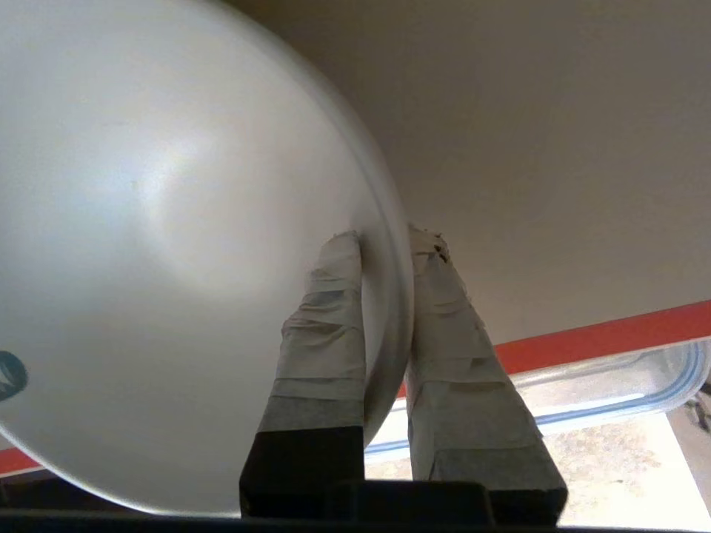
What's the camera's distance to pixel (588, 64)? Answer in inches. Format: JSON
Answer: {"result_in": 5.3}
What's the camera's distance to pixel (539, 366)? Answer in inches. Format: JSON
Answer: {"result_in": 5.3}
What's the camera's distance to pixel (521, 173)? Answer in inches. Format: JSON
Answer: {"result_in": 5.5}
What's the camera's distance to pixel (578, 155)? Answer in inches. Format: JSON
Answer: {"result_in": 5.3}
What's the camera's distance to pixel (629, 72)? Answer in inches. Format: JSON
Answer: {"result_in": 5.2}
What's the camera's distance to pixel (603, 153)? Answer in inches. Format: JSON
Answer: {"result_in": 5.3}
